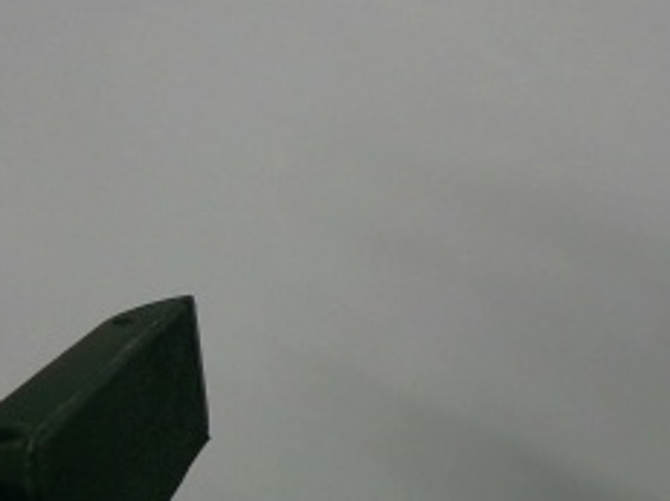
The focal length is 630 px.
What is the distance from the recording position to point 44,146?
0.205 metres

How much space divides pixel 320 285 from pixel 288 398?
3.1 centimetres

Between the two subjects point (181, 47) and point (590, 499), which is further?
point (181, 47)

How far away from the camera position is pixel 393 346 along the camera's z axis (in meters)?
0.149

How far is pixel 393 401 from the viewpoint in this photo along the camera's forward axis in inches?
5.53

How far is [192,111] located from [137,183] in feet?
0.106

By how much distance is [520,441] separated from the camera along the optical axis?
13.1 centimetres

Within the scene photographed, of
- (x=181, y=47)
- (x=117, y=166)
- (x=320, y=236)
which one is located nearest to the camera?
(x=320, y=236)

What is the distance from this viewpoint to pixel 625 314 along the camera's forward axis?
146mm

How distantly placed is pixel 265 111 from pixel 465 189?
0.229 ft

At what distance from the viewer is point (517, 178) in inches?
6.98

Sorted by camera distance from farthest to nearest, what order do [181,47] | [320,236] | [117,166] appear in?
[181,47] > [117,166] > [320,236]

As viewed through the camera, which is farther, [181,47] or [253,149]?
[181,47]

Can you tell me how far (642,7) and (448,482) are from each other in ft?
0.622

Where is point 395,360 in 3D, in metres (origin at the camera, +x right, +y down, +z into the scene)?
(0.015, 0.026, 0.147)

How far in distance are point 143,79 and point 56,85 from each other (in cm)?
2.8

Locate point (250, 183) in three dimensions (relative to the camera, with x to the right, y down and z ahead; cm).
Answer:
(-2.3, -1.9, 18.7)

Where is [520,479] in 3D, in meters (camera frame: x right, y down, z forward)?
(0.039, 0.048, 0.126)

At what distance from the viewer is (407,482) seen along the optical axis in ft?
0.423

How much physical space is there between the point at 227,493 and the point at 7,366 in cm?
6.4

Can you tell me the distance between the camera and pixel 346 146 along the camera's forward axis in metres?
0.192

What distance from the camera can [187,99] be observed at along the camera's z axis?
0.697 feet

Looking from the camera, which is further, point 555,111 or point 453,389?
point 555,111
